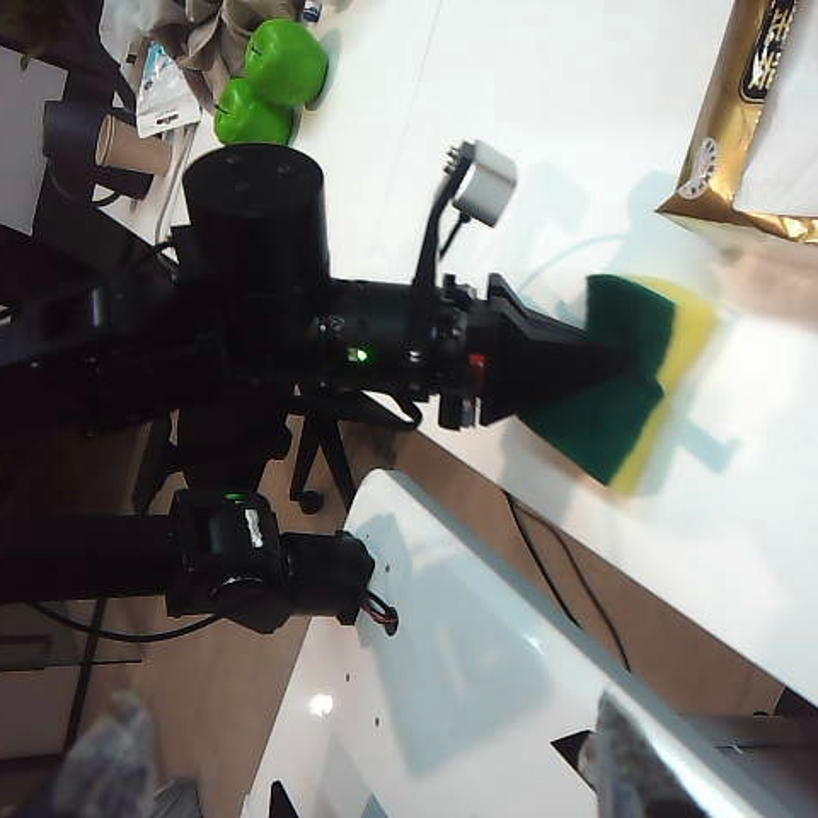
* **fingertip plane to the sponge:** 27.3 cm
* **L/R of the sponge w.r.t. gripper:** Right
